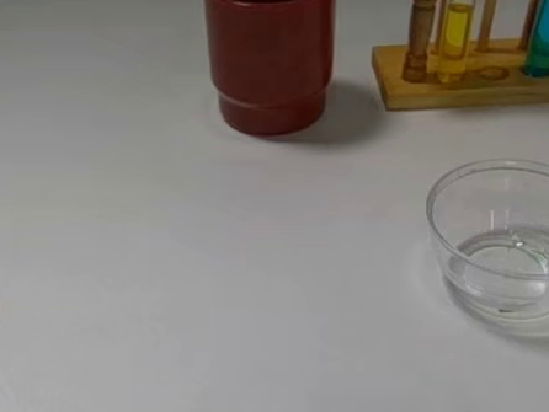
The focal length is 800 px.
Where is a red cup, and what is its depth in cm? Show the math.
Position in the image: (273, 80)
Endpoints: (208, 41), (332, 41)
Apparent size = 332 − 208 = 124 px
True size ≈ 7.3 cm
Distance from the camera = focal length × true size ÷ apparent size = 800 × 7.3 ÷ 124 = 47.1 cm
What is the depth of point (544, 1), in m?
0.482
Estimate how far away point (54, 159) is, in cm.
49.5
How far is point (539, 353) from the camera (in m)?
0.369
